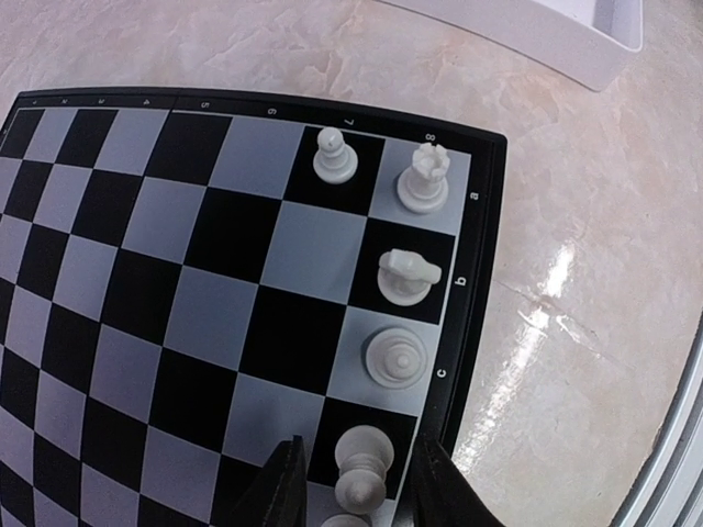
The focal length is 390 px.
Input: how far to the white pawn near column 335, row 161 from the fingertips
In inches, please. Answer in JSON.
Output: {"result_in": 3.7}
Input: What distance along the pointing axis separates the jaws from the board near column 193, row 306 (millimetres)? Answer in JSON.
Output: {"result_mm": 50}
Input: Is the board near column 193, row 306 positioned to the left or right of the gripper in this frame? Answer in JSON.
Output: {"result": "left"}
